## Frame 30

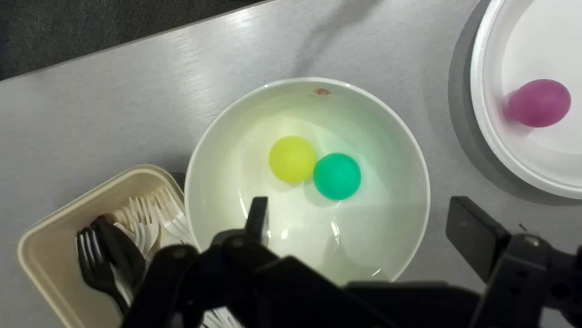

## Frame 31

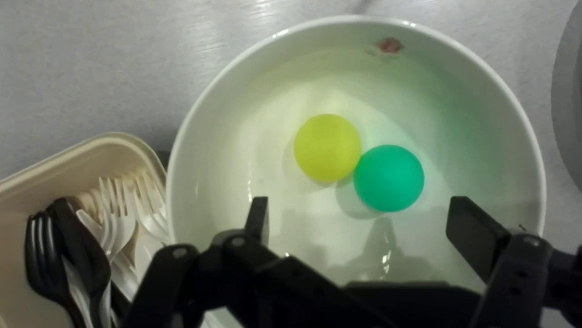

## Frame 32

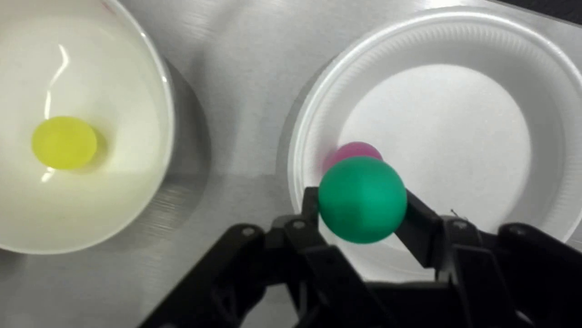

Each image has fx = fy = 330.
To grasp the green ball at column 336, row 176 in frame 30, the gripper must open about 0.039 m.
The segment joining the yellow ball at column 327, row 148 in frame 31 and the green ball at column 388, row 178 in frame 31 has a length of 0.038 m.
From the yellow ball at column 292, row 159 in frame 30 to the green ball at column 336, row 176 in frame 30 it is 0.039 m.
